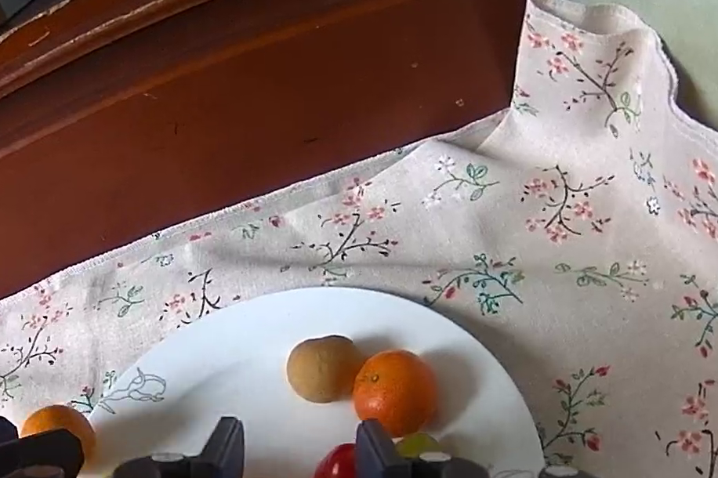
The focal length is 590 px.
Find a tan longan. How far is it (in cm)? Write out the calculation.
Position in the image: (323, 368)
Opposite edges: (324, 337), (324, 403)
Span in pixels = 403 - 337 = 66 px
Physical span ≈ 2.7 cm
Distance = focal length × physical span / span in pixels = 590 × 2.7 / 66 = 24.1 cm
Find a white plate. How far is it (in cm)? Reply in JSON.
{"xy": [223, 363], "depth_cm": 27.0}
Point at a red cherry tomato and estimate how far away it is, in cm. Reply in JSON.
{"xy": [337, 476], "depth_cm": 20.0}
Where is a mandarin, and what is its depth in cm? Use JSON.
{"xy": [395, 399], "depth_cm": 20.7}
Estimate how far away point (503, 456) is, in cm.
19.3
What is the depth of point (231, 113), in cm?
30.3
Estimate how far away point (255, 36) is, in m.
0.272
